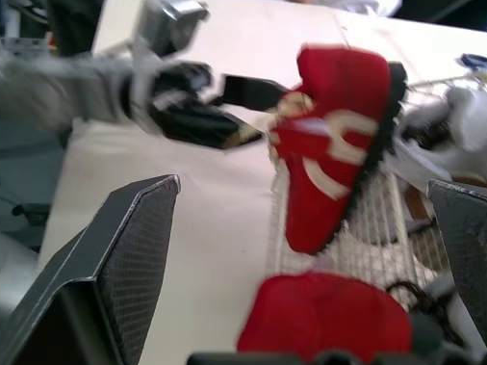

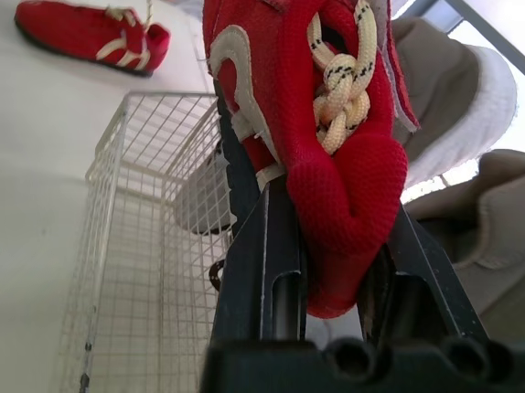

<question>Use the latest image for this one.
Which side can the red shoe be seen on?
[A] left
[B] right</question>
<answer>A</answer>
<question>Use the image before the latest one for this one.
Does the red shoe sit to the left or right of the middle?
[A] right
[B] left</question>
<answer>A</answer>
